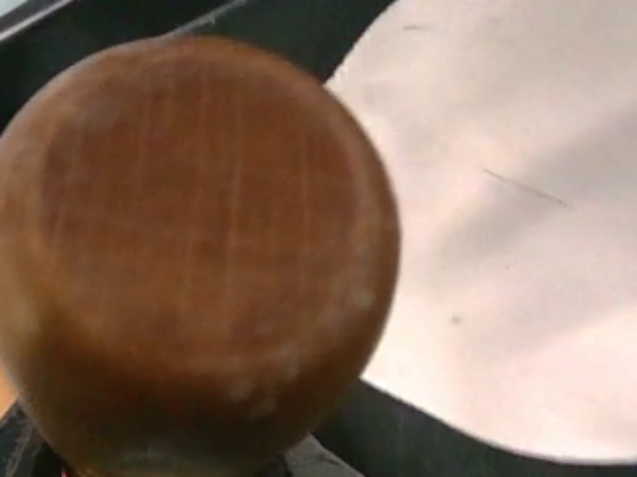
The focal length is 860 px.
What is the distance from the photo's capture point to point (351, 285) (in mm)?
71

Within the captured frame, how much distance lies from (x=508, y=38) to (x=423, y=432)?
0.085 metres

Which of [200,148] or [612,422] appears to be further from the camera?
[612,422]

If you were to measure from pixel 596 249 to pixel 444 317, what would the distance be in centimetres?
3.2

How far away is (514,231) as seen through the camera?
0.606 ft

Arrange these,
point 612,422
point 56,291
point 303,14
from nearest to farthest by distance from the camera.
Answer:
point 56,291 → point 612,422 → point 303,14

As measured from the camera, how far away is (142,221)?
6.7 centimetres

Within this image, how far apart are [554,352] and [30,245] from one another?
0.138 metres

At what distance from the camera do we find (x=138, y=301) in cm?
6.6

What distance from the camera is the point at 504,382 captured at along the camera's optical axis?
0.186 meters

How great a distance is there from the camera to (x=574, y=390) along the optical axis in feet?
0.596

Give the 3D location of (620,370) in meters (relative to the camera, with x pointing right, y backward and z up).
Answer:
(0.057, -0.178, -0.026)

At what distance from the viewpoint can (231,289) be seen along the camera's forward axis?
0.067m

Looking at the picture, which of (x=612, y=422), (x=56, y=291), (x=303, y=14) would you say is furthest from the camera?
(x=303, y=14)

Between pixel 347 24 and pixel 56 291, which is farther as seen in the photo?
pixel 347 24

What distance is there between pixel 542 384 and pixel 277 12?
0.101 metres

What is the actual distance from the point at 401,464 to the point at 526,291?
4.8 centimetres

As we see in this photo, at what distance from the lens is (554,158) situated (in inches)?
7.12

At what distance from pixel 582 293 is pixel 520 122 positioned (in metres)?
0.036

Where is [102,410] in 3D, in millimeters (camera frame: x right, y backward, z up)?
(-18, -68, -14)

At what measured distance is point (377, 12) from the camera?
0.642ft

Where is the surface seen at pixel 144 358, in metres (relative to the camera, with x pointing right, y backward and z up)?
(-0.014, -0.065, -0.009)

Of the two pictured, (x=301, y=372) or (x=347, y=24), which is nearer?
(x=301, y=372)
